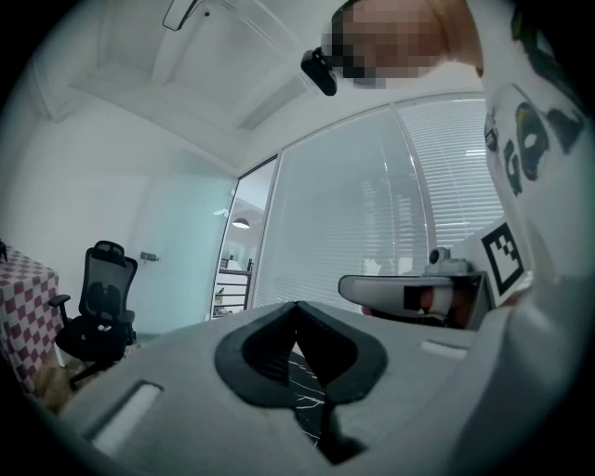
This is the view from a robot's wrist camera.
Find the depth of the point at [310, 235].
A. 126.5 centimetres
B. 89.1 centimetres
B
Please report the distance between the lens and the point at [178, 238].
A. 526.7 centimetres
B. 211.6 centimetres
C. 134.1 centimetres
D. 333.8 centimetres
C
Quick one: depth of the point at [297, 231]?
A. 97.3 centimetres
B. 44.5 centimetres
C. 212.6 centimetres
A
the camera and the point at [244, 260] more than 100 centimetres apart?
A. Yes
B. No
A
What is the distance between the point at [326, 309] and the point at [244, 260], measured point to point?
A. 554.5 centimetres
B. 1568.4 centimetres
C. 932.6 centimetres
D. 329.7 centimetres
D
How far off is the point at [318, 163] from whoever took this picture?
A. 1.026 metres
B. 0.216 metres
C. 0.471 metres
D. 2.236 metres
A
